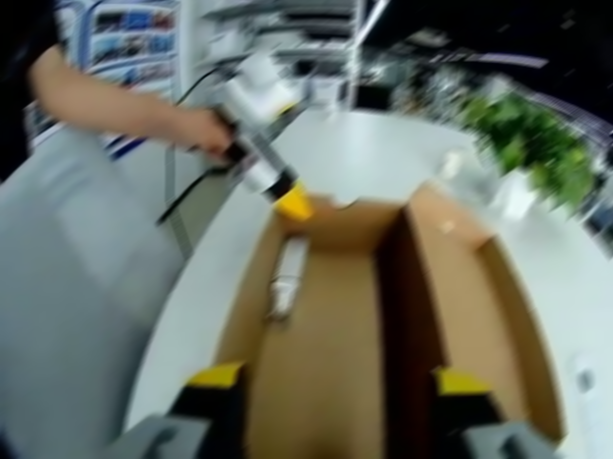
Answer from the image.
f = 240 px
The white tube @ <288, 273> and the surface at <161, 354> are 18.2 cm apart.
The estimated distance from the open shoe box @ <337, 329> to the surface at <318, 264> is 9.9 cm.
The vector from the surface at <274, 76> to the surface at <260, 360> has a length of 28.3 cm.
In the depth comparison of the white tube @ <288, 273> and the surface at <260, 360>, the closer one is the surface at <260, 360>.
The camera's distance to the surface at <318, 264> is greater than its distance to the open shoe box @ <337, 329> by 7.7 cm.
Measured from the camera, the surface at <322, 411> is 17.2 cm away.
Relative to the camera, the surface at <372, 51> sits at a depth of 463.0 cm.
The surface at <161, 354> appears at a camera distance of 21.5 cm.
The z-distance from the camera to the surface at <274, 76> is 21.0 cm.
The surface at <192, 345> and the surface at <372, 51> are 652.1 cm apart.
